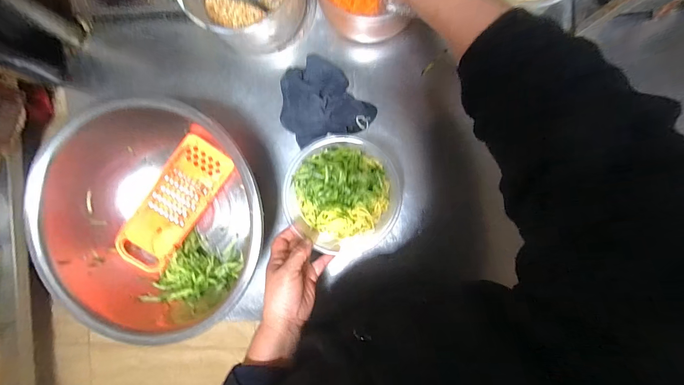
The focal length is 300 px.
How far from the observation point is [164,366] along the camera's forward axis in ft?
4.88

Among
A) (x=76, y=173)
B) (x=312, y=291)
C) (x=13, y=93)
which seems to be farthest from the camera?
(x=13, y=93)

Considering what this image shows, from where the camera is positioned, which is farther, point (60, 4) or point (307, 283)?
point (60, 4)

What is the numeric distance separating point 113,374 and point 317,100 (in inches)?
67.69

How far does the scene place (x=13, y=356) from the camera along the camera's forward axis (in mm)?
1319

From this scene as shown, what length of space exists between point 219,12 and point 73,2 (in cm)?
26.2

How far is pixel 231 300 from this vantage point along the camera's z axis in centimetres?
40.0

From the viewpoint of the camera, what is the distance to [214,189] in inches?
19.69

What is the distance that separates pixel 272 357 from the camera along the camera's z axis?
35.2cm

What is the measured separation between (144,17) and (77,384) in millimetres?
1925

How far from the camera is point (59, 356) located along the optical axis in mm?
1485

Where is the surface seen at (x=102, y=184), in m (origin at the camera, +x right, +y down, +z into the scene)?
(-0.390, -0.013, 0.493)

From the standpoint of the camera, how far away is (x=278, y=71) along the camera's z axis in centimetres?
50.9

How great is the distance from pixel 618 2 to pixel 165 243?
720 mm

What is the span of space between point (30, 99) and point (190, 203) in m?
1.38

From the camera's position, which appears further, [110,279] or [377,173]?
[110,279]

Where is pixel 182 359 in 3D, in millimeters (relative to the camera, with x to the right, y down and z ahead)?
(-799, 837, 1519)

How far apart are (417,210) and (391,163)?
8.8 cm

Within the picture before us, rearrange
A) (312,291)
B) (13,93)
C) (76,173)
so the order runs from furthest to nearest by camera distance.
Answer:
(13,93)
(76,173)
(312,291)

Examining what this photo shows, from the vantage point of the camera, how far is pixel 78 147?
0.45 meters

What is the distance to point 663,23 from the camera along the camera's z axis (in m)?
0.46

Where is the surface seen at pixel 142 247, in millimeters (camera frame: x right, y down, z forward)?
(-330, 92, 502)

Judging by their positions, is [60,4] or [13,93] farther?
[13,93]
